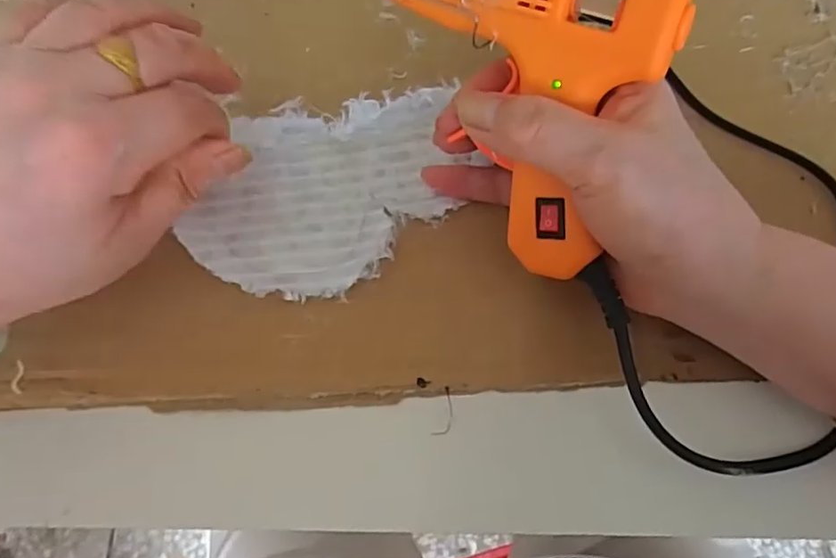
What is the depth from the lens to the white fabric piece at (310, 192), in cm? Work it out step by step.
Edges: (199, 199), (487, 164)
Physical size across the view ≈ 12.4 cm
Size in pixels = √((487 - 199)² + (199 - 164)²) = 290 px
Focal length ≈ 600 px
Distance = focal length × physical size / size in pixels = 600 × 12.4 / 290 = 25.7 cm
